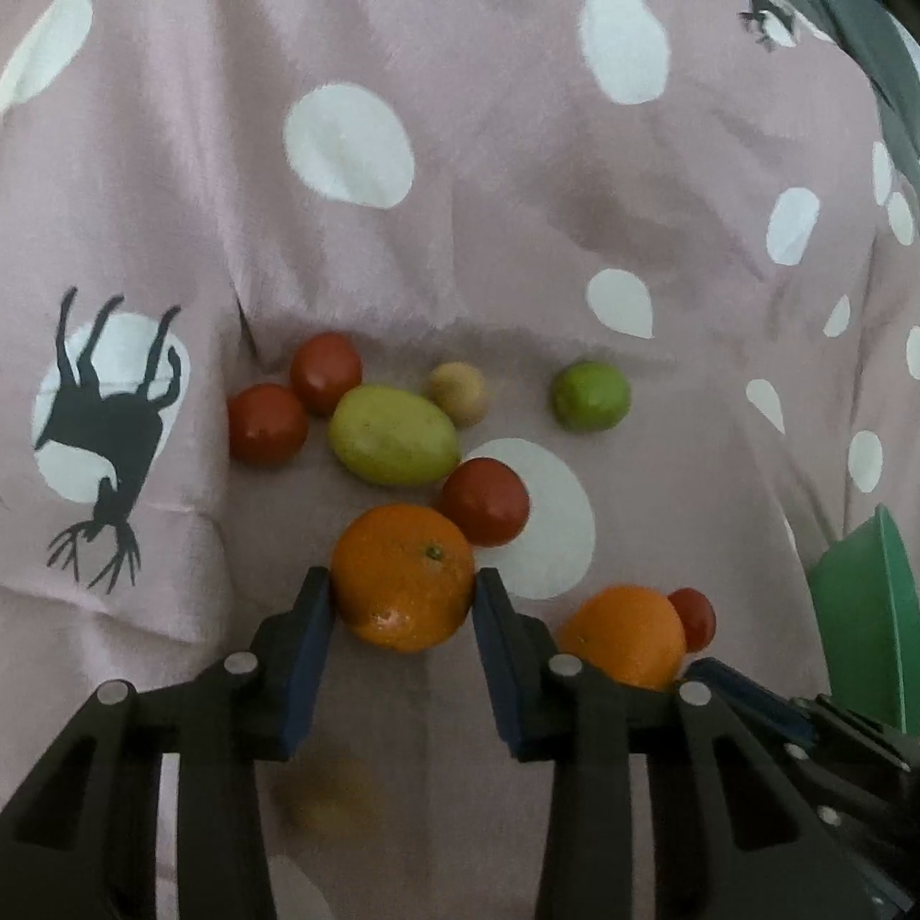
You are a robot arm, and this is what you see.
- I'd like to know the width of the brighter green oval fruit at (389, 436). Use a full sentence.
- Edge to edge, the brighter green oval fruit at (389, 436) spans 3.2 cm.
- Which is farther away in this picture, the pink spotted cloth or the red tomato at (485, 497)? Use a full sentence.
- Checking the pink spotted cloth against the red tomato at (485, 497), the farther from the camera turns out to be the pink spotted cloth.
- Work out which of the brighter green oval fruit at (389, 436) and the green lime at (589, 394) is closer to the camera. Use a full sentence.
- The nearer to the camera, of the brighter green oval fruit at (389, 436) and the green lime at (589, 394), is the brighter green oval fruit.
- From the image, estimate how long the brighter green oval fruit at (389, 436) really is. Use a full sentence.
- Tip to tip, the brighter green oval fruit at (389, 436) measures about 4.5 cm.
